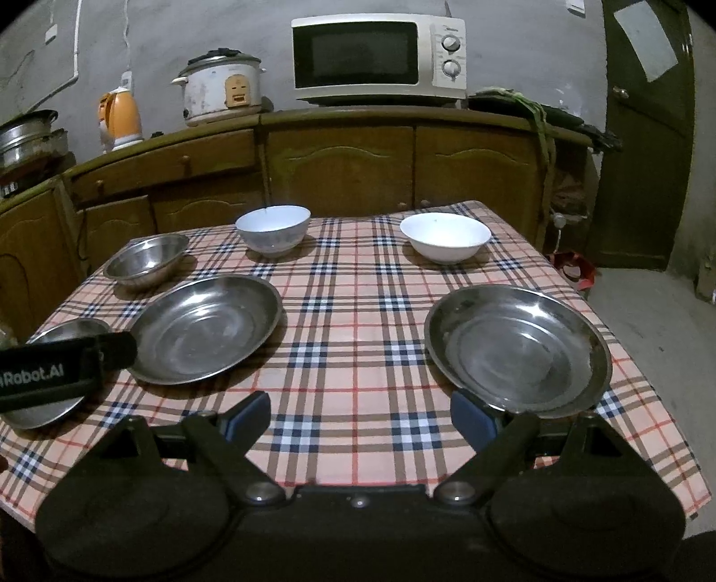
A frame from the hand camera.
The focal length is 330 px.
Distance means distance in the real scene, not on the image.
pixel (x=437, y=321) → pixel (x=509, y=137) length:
67.2 cm.
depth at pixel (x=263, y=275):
51.6 cm.
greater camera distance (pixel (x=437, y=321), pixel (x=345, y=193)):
Pixel (x=345, y=193).
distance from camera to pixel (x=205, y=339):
38.9 cm.
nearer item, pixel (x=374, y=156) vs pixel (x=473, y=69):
Pixel (x=374, y=156).
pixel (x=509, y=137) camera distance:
72.8 cm.
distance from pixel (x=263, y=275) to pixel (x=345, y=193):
43.0 cm.
